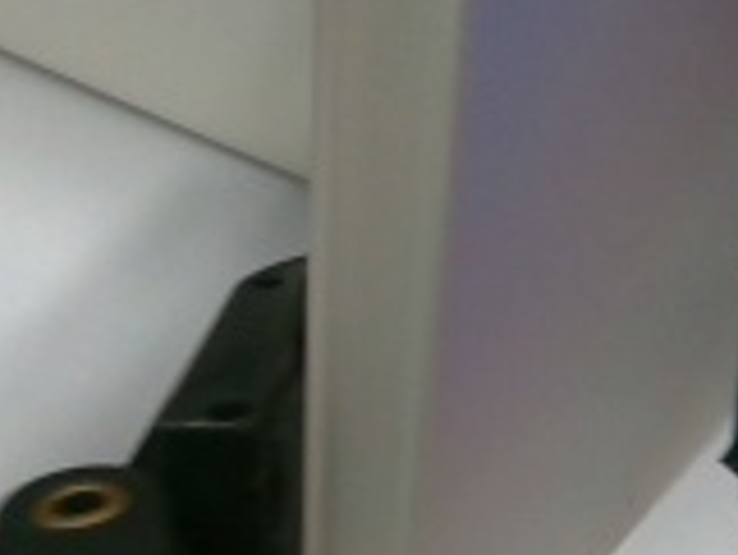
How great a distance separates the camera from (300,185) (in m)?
0.32

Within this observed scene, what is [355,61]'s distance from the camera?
0.275ft

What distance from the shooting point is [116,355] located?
0.26 m

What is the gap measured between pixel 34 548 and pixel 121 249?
226mm

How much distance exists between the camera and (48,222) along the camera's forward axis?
29.0 centimetres

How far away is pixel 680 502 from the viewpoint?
24.8 cm

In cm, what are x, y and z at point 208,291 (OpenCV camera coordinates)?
(-4.3, 0.4, 27.9)

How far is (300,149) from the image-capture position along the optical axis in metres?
0.30

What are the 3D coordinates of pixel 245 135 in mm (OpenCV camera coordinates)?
(-37, -43, 309)

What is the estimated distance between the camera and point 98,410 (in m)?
0.25

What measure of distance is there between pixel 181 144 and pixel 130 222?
0.127 ft

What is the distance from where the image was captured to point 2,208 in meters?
0.29

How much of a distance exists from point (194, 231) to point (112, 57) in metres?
0.06
